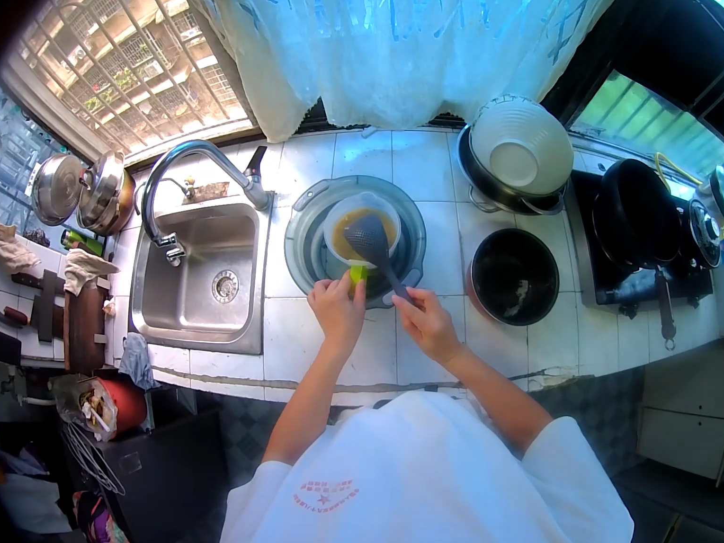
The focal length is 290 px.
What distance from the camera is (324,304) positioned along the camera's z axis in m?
0.461

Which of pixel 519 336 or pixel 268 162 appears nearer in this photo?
pixel 519 336

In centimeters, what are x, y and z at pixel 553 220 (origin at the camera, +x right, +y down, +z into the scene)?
(48.1, -13.5, 61.7)

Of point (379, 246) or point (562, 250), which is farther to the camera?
point (562, 250)

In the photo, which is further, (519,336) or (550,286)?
(519,336)

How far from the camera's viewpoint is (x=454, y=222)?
637mm

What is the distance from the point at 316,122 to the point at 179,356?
694 mm

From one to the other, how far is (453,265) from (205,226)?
2.855ft

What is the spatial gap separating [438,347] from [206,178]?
0.773m

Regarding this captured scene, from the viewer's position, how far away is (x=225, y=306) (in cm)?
87.0

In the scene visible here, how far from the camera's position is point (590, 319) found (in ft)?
1.801

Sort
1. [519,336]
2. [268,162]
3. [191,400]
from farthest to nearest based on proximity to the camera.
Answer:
[191,400] → [268,162] → [519,336]

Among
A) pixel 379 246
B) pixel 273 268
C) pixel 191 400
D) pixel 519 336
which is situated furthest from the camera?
pixel 191 400

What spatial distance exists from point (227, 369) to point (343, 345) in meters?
0.361

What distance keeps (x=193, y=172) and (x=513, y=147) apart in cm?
85.3

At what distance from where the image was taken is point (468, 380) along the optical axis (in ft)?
1.312

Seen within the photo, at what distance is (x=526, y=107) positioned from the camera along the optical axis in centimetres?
42.5

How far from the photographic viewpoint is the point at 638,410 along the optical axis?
1004 millimetres

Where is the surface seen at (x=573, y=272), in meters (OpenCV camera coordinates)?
(0.514, -0.002, 0.579)

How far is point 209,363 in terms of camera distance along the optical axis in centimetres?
61.8

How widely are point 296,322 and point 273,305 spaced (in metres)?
0.067

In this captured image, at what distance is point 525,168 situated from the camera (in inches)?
17.59

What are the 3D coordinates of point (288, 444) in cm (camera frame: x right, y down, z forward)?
(-10.7, 23.4, 34.1)
